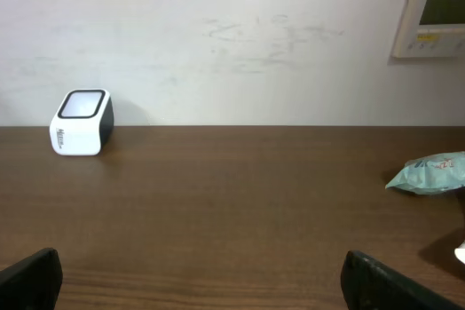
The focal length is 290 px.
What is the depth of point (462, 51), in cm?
53.7
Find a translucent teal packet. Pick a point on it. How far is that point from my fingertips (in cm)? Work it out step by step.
Where the fingertips would meet: pixel (199, 264), depth ≈ 9.5 cm
Translucent teal packet: pixel (437, 173), depth ≈ 38.0 cm
Forward = object depth - fingertip depth = 38.0 - 9.5 = 28.5 cm
Right of the fingertips ≈ 31.8 cm
Down from the fingertips ≈ -1.5 cm
Straight-line distance = √(forward² + right² + down²) = √(28.5² + 31.8² + (-1.5)²) = 42.7 cm
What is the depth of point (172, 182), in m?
0.444
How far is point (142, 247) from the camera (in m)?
0.327
